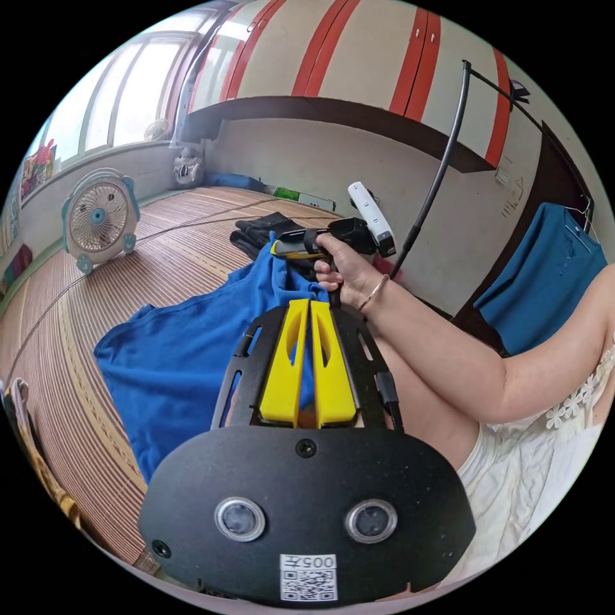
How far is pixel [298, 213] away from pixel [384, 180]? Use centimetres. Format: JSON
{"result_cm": 76.4}
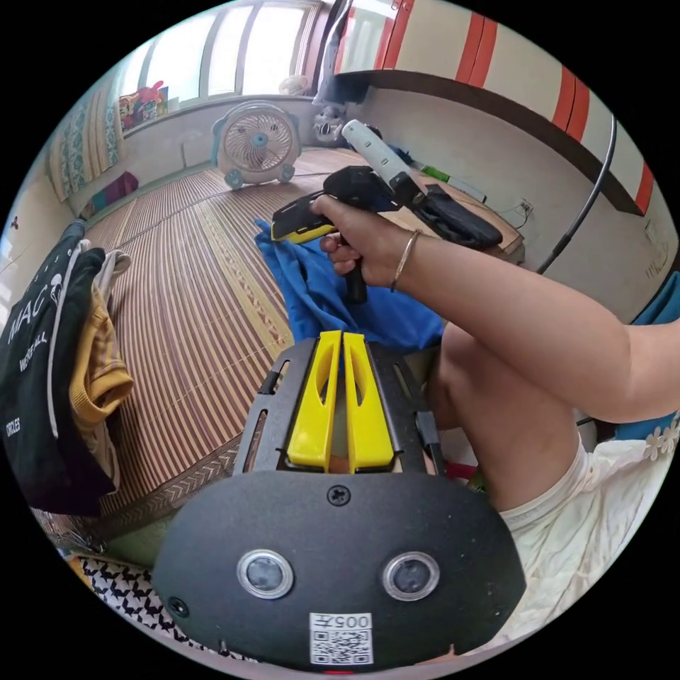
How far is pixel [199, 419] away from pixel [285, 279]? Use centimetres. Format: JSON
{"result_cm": 25.0}
